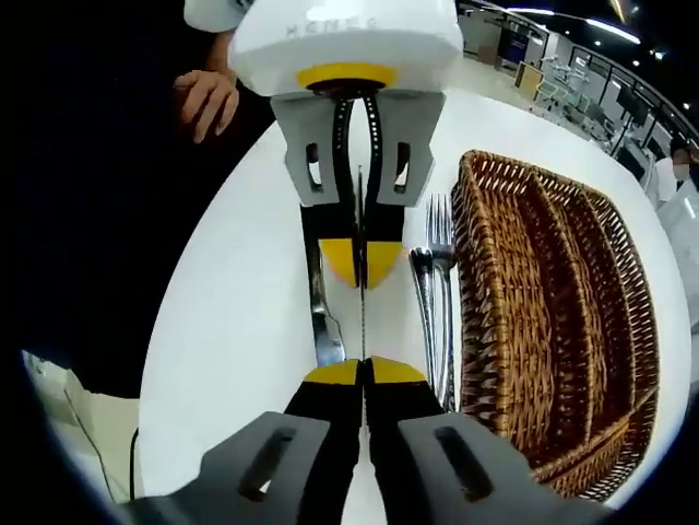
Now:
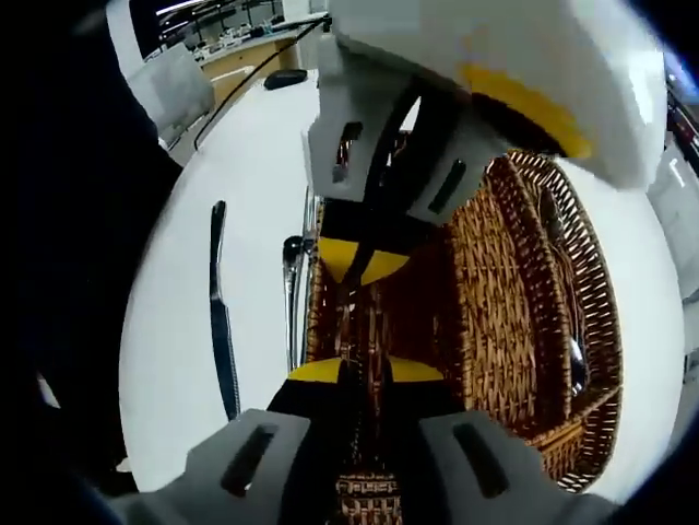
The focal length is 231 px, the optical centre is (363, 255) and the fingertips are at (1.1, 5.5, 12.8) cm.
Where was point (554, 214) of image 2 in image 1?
[606, 246]
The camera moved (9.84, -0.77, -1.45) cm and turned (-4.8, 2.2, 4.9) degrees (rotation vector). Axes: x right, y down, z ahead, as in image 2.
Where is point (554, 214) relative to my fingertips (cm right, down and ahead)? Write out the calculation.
In image 1: (606, 246)
Lens distortion: too large to triangulate
Estimated depth: about 18.3 cm
Right of the camera: about 20.7 cm
Down from the camera: about -4.4 cm
From the fingertips = (right, down, depth) - fingertips = (20.7, -4.4, 18.3) - (1.1, 5.5, 12.8) = (19.6, -9.9, 5.5) cm
Would closing now pinch that exact spot? no
